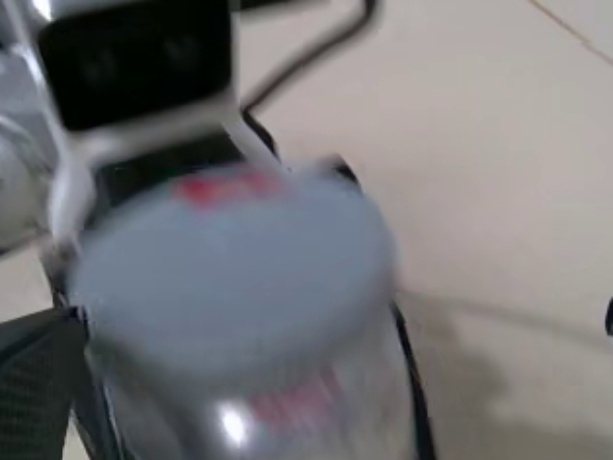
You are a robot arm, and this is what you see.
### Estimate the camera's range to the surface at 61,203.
The scene depth at the surface at 61,203 is 20.4 centimetres.

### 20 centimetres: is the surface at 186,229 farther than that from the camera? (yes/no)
no

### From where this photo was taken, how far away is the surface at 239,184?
The distance from the camera to the surface at 239,184 is 13.2 centimetres.

